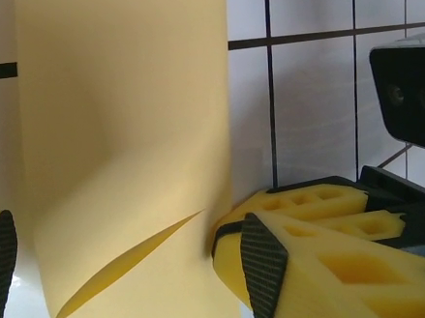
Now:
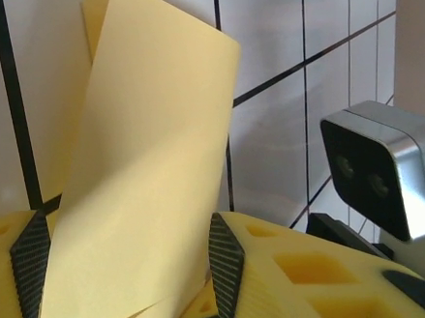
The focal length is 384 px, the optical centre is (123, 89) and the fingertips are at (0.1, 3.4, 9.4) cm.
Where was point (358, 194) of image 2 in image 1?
[407, 120]
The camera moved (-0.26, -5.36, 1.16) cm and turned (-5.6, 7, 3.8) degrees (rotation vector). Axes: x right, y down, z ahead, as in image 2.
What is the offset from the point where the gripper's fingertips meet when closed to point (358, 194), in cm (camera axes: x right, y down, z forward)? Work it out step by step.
Match in image 1: (407, 120)
Lens distortion: small
Corrected for the turn = (407, 120) rotated by (5.6, -7, -3.8) degrees = (340, 66)
Parallax in y = 66 − 194 = -128 px
Pixels from centre = 66 − 89 = -23 px
Depth = (focal length × move down − pixels from centre × move ahead) ÷ parallax = (384 × (-5.36) − (-23) × 1.16) ÷ (-128) = (-2058.24 − (-26.68)) ÷ (-128) = -2031.56 ÷ (-128) = 15.9 cm
Right of the camera ≈ 9.9 cm
Down from the camera ≈ 4.4 cm
Offset = (right, down, depth) − fingertips = (9.9, 4.4, 15.9) − (0.1, 3.4, 9.4) = (9.8, 1.0, 6.5) cm
If I closed now, would that point be between the fingertips? no
